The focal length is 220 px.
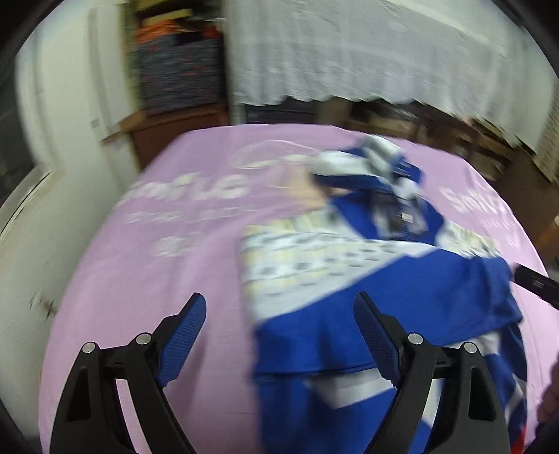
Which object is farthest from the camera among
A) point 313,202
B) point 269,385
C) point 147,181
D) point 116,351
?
point 147,181

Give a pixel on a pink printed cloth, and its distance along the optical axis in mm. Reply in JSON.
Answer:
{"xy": [157, 279], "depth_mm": 192}

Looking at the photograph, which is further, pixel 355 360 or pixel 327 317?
pixel 327 317

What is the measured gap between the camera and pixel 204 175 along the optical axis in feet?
1.081

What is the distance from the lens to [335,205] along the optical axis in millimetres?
244

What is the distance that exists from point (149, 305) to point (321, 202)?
23.2 cm

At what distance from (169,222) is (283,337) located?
0.200 metres

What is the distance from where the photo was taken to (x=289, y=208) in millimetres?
263

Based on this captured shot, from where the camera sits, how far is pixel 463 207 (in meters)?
0.295

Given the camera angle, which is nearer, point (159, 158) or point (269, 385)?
point (269, 385)

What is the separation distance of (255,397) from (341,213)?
203 mm

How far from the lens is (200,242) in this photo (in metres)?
0.227

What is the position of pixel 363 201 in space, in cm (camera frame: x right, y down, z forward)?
(10.6, -4.6, 25.8)

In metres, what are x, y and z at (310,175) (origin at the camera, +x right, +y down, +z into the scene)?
(0.046, -0.097, 0.325)

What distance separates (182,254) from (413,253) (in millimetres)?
242

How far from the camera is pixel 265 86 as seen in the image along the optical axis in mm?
768

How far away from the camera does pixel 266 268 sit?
0.654 feet

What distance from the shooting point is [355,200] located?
0.259 meters
